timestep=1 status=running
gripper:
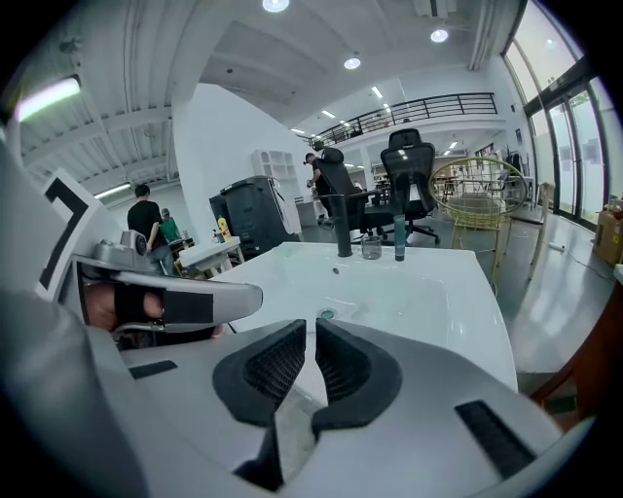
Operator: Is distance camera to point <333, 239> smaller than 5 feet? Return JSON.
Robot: {"value": false}
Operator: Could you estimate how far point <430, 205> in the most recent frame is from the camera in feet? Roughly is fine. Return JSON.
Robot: {"value_ft": 4}
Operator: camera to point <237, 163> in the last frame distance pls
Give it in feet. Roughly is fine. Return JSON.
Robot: {"value_ft": 8}
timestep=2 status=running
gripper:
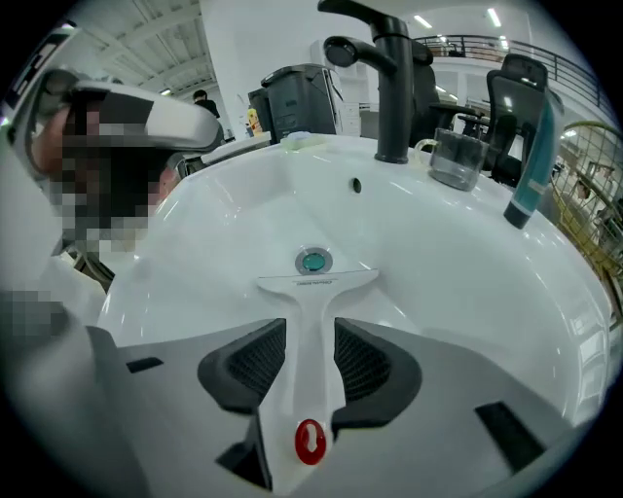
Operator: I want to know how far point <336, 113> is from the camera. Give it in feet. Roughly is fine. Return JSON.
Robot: {"value_ft": 4}
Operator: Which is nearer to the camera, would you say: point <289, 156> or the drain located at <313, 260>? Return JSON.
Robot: {"value": "drain located at <313, 260>"}
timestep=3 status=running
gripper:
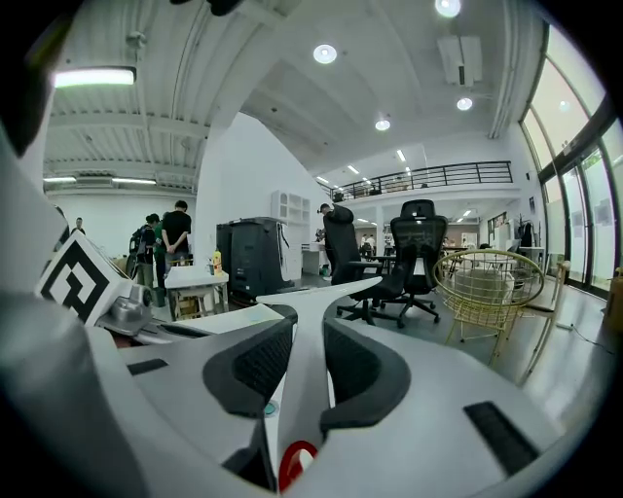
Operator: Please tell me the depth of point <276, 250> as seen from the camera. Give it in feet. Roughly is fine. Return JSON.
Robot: {"value_ft": 6}
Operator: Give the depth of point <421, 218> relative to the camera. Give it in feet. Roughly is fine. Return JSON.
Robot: {"value_ft": 3}
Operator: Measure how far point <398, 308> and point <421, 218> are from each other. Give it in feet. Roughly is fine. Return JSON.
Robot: {"value_ft": 3}
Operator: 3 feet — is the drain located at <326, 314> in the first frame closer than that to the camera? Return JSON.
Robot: {"value": true}
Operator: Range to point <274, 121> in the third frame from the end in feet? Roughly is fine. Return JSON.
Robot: {"value_ft": 10}
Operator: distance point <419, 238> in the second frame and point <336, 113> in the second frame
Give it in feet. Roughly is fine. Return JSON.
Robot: {"value_ft": 5}
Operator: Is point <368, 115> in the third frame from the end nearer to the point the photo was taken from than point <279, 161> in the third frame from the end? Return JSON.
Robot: {"value": false}
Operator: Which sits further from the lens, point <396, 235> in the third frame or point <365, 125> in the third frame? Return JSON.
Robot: {"value": "point <365, 125> in the third frame"}
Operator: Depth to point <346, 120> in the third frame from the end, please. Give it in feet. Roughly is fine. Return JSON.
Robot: {"value_ft": 15}
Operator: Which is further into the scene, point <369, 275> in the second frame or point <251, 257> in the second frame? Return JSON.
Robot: {"value": "point <251, 257> in the second frame"}
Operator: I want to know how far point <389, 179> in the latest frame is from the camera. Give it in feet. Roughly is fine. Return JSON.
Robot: {"value_ft": 16}
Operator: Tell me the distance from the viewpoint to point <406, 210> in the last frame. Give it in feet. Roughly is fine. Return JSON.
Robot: {"value_ft": 4}
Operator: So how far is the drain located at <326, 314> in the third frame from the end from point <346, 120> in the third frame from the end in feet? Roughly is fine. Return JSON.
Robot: {"value_ft": 22}
